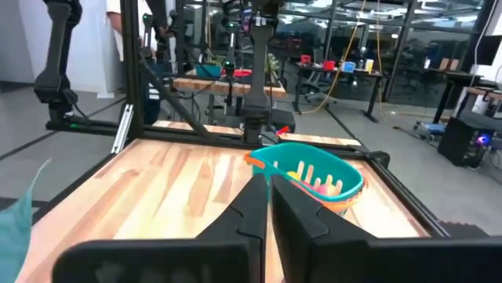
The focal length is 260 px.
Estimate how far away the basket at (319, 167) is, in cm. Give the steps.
Physical size ≈ 23.0 cm
Edges: (260, 149), (358, 194)
Size in the image = sqrt((358 - 260)^2 + (194 - 149)^2) = 108 px
Depth = focal length * physical size / size in the image = 260 * 23.0 / 108 = 55.4 cm
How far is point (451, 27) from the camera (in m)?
4.281
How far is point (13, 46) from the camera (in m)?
3.759
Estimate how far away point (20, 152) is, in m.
2.263
